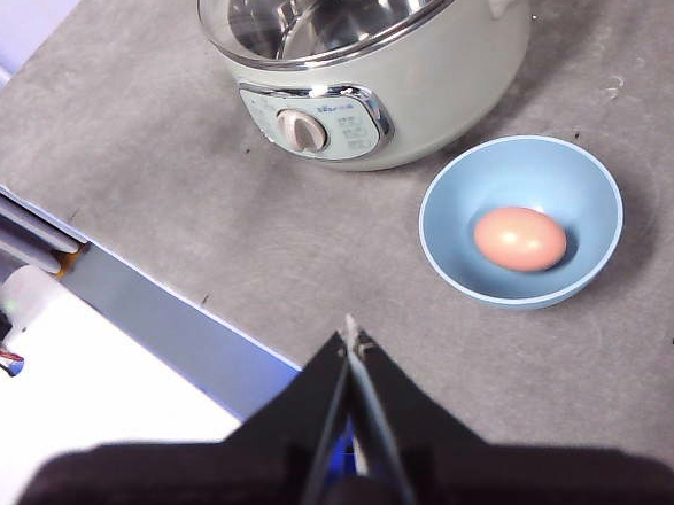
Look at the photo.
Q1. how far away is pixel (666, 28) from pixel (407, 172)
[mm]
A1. About 234 millimeters.

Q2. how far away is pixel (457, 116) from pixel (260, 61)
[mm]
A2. About 147 millimeters.

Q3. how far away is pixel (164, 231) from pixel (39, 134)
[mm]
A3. About 288 millimeters.

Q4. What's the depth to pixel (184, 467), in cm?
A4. About 5.5 centimeters.

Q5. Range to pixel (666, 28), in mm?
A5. About 403 millimeters.

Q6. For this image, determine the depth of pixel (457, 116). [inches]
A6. About 15.0 inches.

